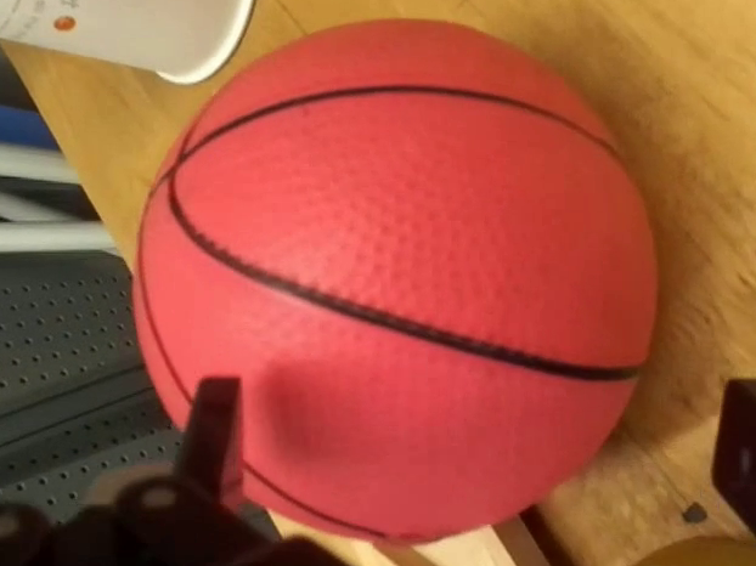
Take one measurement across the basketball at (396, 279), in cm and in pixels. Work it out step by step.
Physical span ≈ 10.7 cm
Edges: (215, 96), (580, 467)
Span in the image = sqrt((580 - 215)^2 + (467 - 96)^2) = 520 px
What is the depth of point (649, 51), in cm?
22.2
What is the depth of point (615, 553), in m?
0.243
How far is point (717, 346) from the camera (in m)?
0.217
